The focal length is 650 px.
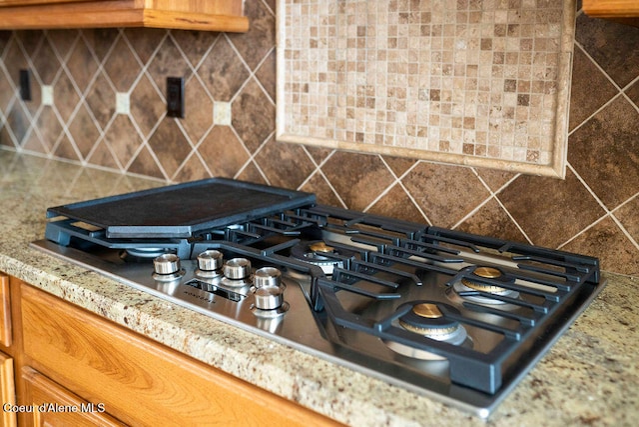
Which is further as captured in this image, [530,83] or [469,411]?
[530,83]

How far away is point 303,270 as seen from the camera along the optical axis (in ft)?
3.31

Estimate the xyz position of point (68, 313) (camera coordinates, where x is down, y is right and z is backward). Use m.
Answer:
(0.17, -0.42, -1.09)

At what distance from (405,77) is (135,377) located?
0.78 m

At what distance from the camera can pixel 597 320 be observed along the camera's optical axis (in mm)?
942

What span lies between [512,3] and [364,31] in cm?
32

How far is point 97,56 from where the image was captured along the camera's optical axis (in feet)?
6.53

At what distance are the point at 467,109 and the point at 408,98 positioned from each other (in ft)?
0.43

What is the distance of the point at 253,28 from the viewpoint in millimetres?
1576

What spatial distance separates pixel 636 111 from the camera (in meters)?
1.09

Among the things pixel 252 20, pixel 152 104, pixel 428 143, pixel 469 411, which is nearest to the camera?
pixel 469 411

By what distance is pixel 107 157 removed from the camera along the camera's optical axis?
2.03 meters

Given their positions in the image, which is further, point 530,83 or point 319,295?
point 530,83

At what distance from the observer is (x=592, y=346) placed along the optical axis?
0.86m

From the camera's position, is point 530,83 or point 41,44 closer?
point 530,83

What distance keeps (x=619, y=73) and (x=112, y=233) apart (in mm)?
906

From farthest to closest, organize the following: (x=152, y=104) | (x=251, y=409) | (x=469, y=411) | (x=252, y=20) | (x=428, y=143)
(x=152, y=104) > (x=252, y=20) > (x=428, y=143) > (x=251, y=409) > (x=469, y=411)

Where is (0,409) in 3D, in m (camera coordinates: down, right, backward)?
(0.38, -0.62, -1.26)

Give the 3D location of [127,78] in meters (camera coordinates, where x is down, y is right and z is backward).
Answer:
(-0.40, -0.57, -1.92)

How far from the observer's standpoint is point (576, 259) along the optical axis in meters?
1.10

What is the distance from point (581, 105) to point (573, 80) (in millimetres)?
46

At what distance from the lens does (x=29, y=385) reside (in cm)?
121

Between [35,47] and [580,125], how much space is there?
1797 millimetres
